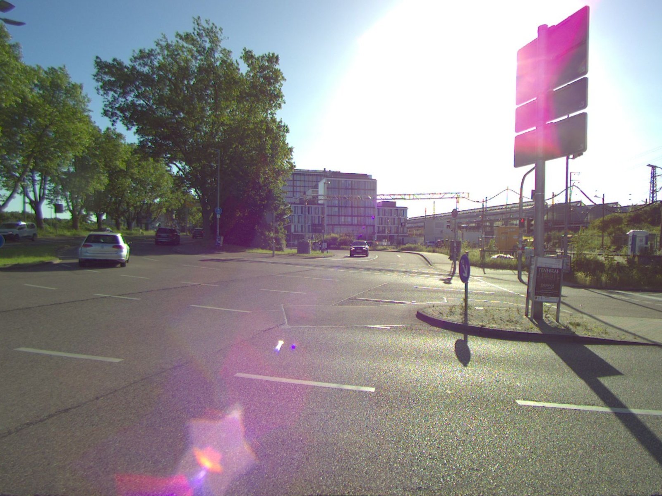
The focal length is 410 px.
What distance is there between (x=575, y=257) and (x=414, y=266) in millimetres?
8894

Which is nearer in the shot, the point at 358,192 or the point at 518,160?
the point at 518,160

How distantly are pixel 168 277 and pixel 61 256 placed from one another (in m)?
11.4

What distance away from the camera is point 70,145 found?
2071 inches

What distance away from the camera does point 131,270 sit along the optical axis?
1555 cm

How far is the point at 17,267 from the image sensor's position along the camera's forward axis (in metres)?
15.2

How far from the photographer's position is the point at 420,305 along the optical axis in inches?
358

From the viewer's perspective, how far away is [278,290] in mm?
11428

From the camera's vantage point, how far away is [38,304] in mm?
8141

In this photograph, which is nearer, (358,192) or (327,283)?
(327,283)

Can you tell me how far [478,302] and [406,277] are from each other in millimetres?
7114

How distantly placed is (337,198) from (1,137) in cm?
3767

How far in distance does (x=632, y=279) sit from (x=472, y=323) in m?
16.3

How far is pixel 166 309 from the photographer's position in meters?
8.04

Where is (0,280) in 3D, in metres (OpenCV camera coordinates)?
(-8.98, 0.86, 11.43)

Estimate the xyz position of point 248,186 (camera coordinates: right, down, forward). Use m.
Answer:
(-8.81, -6.30, 43.87)

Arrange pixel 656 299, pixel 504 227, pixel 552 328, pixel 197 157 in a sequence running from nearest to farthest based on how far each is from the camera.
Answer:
pixel 552 328
pixel 656 299
pixel 197 157
pixel 504 227

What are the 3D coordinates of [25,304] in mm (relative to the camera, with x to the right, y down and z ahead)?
(-5816, 1035, 7999)

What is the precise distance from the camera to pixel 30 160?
57.1m

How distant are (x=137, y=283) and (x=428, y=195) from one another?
29.5m

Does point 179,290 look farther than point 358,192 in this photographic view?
No

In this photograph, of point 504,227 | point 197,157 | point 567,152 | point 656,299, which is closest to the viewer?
point 567,152

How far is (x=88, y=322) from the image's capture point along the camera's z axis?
6.63 metres
